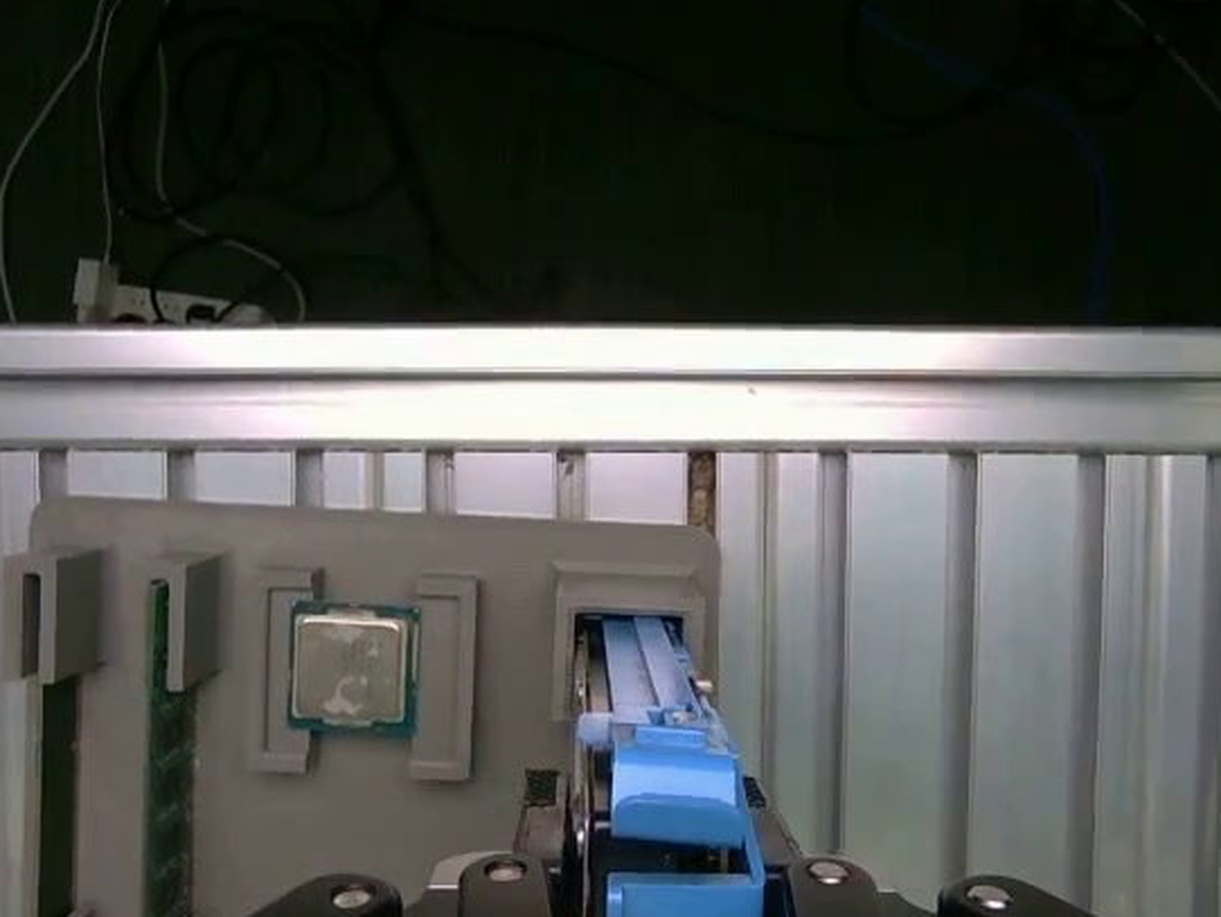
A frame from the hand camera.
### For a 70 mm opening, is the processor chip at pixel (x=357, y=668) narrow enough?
yes

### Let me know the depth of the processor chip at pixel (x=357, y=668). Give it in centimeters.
25.5 cm

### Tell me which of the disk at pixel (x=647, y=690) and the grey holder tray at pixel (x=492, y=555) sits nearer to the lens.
the disk

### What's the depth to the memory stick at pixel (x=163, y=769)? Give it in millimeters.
252 mm

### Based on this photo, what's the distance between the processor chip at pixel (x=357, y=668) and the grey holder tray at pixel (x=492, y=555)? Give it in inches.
2.0 in

